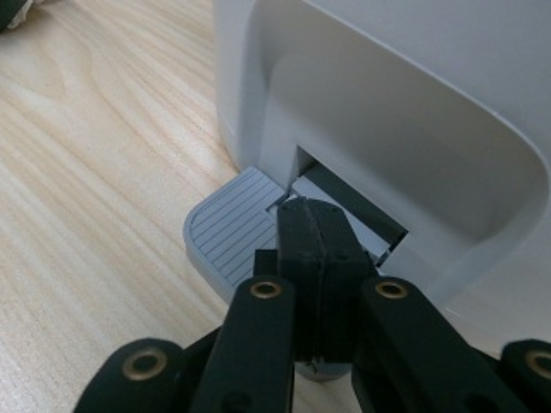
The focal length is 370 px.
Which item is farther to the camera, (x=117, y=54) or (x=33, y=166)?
(x=117, y=54)

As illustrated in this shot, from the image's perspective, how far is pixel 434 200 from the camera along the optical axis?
0.085 meters

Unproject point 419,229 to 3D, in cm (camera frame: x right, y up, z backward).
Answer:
(3.7, -0.6, -9.5)

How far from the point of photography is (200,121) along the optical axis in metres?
0.157

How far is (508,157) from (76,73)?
0.560 feet

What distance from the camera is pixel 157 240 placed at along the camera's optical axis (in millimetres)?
121

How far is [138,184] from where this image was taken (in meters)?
0.133

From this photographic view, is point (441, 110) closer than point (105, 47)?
Yes

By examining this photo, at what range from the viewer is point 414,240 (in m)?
0.099

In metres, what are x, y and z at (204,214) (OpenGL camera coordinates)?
(-0.022, -0.002, -0.115)

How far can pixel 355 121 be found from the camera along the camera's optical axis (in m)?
0.086

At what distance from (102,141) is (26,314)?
0.068 meters

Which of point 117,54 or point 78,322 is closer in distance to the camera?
point 78,322

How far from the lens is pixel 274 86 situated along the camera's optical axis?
0.100m

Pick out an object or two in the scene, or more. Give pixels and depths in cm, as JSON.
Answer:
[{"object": "grey ribbed pedal", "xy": [228, 228], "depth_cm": 11.3}]

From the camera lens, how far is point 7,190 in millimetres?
124

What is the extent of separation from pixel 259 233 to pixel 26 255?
0.071 m

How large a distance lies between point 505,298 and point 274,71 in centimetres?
7.7
